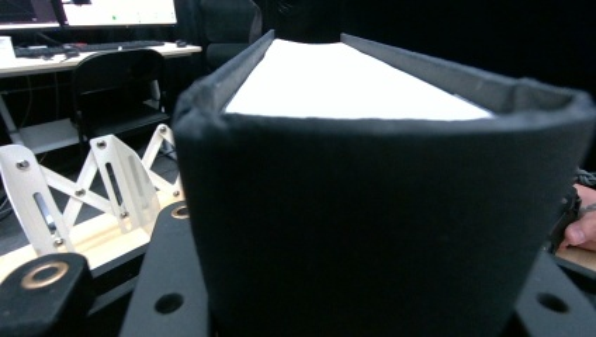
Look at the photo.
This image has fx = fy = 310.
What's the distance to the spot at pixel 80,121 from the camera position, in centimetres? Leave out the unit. 141.6
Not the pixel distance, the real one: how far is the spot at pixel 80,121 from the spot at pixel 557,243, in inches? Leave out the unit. 67.8
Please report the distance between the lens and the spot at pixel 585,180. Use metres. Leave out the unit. 0.356
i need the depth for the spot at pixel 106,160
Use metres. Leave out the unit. 0.349
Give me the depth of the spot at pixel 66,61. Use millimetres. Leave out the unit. 1293
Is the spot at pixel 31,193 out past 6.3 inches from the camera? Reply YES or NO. YES
